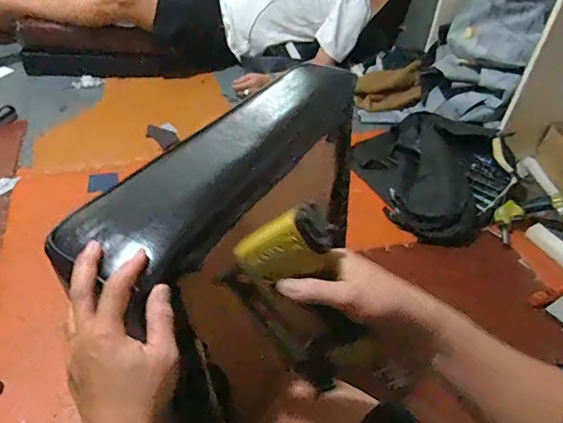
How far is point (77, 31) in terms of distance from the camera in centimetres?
160.9

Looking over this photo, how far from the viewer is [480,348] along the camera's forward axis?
0.444 m

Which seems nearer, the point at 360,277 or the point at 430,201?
the point at 360,277

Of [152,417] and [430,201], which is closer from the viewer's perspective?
[152,417]

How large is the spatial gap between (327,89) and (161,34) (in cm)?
118.6

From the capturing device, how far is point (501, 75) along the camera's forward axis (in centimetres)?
138.2

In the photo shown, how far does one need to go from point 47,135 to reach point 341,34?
107.9 cm

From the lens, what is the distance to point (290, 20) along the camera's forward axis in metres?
1.706

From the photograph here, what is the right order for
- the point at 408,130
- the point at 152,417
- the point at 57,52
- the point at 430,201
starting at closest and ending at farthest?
1. the point at 152,417
2. the point at 430,201
3. the point at 408,130
4. the point at 57,52

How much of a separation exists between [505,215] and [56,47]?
156.4cm

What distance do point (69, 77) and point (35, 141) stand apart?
0.344 m

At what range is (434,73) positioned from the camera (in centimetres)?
160.5

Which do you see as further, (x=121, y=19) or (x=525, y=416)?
(x=121, y=19)

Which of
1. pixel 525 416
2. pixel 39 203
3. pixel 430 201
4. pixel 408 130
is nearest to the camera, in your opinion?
pixel 525 416

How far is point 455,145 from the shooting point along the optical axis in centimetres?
142.4

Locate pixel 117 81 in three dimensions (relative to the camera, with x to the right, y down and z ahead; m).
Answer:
(-0.555, -0.440, 1.558)

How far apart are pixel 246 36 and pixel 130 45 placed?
16.55 inches

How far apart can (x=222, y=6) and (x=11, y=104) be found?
80.8 cm

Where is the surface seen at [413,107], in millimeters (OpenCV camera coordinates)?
(469, -369, 1640)

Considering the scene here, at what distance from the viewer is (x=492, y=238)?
123.5 centimetres

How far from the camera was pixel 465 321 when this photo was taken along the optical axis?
0.450 meters

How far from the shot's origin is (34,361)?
88.9cm

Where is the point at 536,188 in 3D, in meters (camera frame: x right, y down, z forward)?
(0.791, -0.071, 1.435)
